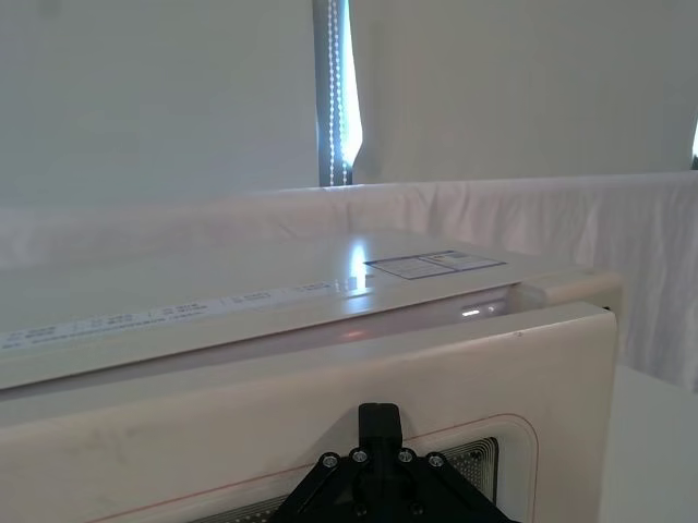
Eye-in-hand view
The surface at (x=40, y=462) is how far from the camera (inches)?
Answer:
5.5 in
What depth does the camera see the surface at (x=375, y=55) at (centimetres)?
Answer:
80.4 cm
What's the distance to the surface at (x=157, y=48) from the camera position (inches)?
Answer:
25.5 in
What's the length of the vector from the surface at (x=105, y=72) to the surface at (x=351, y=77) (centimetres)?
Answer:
40.0 cm
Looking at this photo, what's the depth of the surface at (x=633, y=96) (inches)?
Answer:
42.9 in
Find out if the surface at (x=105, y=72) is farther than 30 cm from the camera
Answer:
Yes
